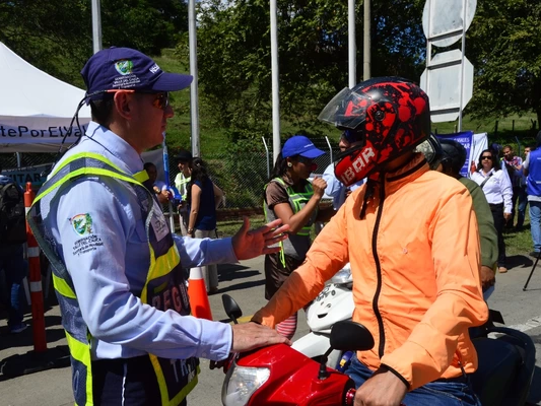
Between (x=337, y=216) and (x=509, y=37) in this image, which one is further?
(x=509, y=37)

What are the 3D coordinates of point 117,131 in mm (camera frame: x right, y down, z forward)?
(-544, -254, 2029)

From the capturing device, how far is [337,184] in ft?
21.0

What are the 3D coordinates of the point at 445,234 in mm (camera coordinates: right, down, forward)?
(580, 106, 1912)

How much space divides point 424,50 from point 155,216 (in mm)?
26628

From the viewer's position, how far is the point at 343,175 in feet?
7.13

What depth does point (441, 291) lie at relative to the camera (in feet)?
6.10

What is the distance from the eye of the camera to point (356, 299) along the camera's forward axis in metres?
2.24

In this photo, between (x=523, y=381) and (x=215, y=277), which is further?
(x=215, y=277)

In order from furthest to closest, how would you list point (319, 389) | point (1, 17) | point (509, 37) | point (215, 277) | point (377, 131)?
point (509, 37)
point (1, 17)
point (215, 277)
point (377, 131)
point (319, 389)

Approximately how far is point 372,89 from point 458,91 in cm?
708

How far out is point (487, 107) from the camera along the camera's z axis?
33.6 metres

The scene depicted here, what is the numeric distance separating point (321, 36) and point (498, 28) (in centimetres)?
1038

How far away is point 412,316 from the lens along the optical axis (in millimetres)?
2025

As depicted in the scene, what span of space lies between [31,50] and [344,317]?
17817 mm

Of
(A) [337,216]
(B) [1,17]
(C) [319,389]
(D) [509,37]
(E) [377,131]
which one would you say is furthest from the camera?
(D) [509,37]

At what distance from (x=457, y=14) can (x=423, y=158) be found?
7.41m

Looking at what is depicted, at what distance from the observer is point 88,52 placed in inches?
757

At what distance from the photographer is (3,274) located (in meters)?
7.63

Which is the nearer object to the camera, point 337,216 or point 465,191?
point 465,191

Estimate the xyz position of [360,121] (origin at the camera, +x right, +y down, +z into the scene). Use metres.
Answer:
(0.33, -0.30, 2.08)

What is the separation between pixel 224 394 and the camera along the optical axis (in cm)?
187

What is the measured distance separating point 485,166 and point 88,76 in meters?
8.79
